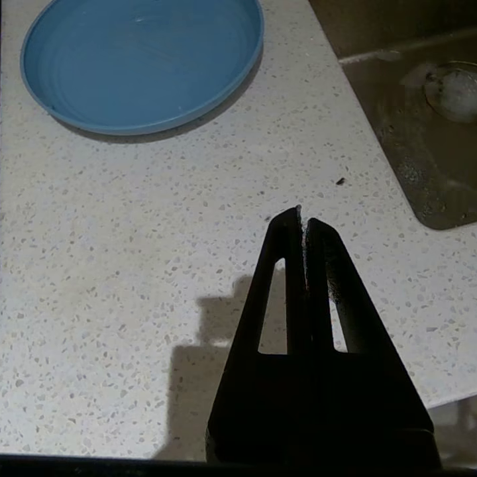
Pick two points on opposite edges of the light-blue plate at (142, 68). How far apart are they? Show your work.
True size ≈ 19.1 cm
Edge pixels: (20, 68), (255, 68)
Size in pixels = 255 − 20 = 235 px
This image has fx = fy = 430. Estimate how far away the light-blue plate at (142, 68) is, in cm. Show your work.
Depth = focal length × true size / size in pixels = 430 × 19.1 / 235 = 34.9 cm
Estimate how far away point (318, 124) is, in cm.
33.3
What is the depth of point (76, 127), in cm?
34.7
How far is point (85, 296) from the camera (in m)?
0.287
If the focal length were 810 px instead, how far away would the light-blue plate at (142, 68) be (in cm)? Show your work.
Depth = focal length × true size / size in pixels = 810 × 19.1 / 235 = 65.8 cm
